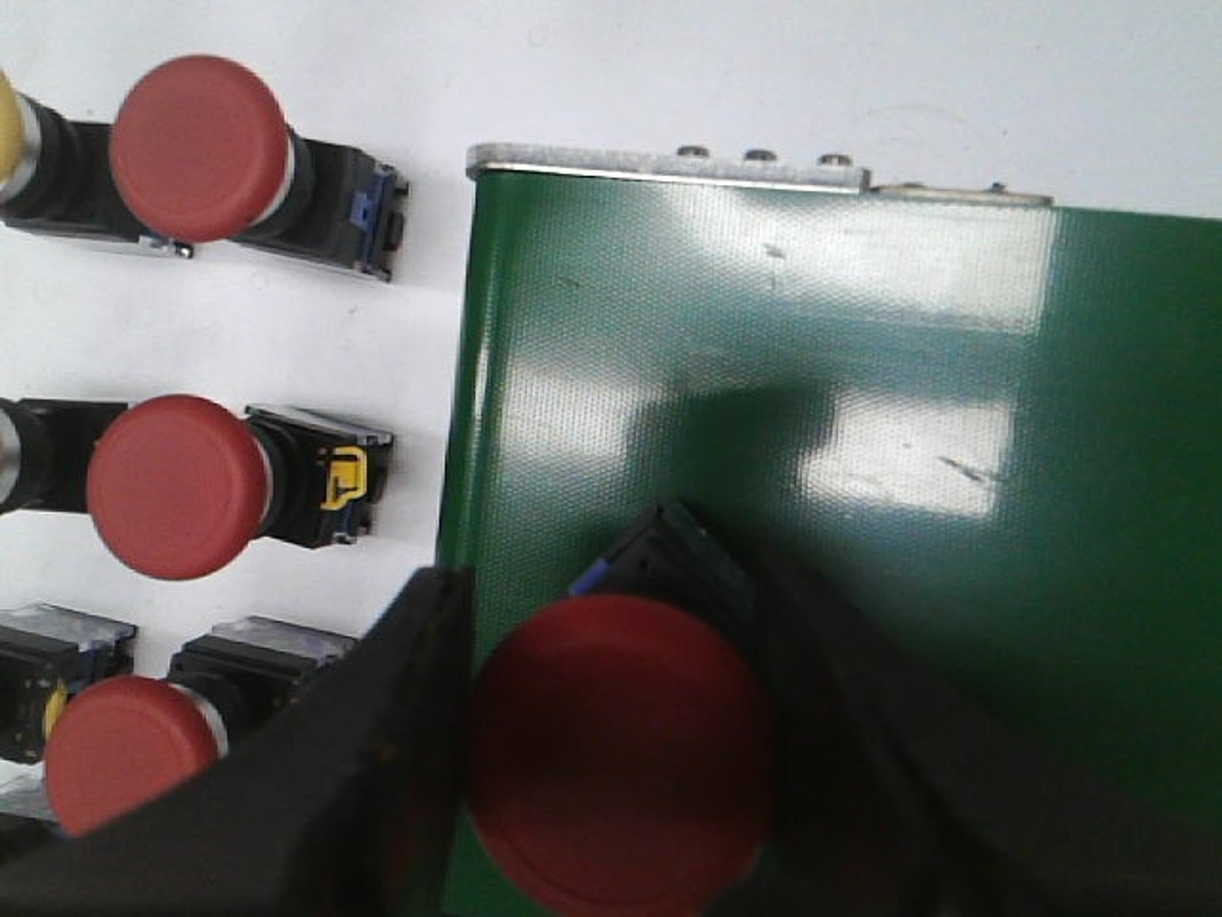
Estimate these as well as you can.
Depth reading at the yellow button at (10, 115)?
=> Roughly 0.201 metres.
Let's figure out how wide the round red mushroom-head button at (176, 488) is.
=> Roughly 0.037 metres.
How far does the camera sit from the round red mushroom-head button at (176, 488)?
=> Roughly 0.191 metres.
The round red mushroom-head button at (176, 488) from the yellow button at (10, 115), distance?
=> Roughly 0.089 metres.
